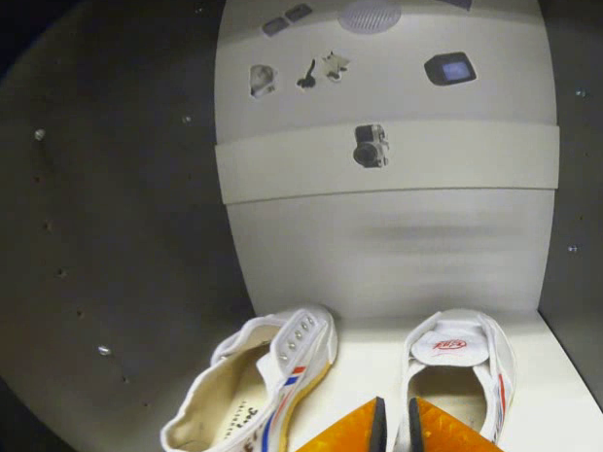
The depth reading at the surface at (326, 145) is 304 mm.
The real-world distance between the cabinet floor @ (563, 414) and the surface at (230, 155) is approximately 415 mm.
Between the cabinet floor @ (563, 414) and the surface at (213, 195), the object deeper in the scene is the surface at (213, 195).
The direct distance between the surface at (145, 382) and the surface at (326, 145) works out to 284 mm.
